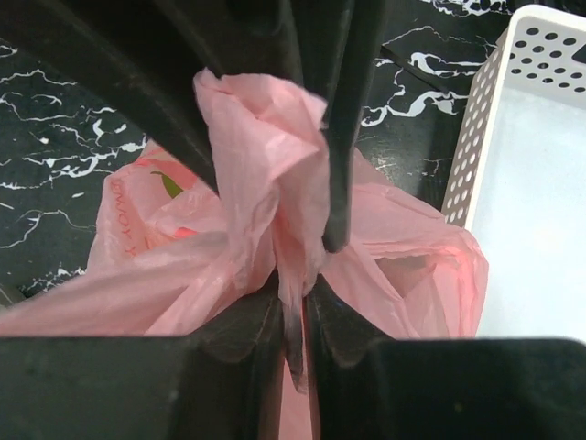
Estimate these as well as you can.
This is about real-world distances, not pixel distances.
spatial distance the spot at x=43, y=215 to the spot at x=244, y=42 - 14 inches.
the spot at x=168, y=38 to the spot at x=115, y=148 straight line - 12 inches.
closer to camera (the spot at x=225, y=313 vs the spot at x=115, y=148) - The spot at x=225, y=313.
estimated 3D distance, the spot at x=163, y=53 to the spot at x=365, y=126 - 12 inches.
